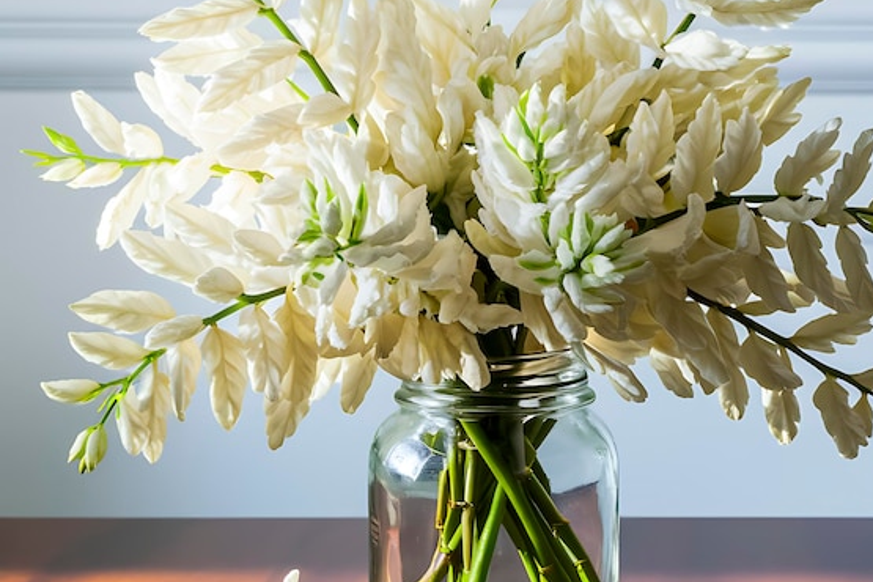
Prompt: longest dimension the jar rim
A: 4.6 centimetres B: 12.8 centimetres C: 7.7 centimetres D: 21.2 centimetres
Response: C

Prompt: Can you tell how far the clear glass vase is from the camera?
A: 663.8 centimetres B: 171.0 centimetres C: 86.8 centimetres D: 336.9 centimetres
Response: C

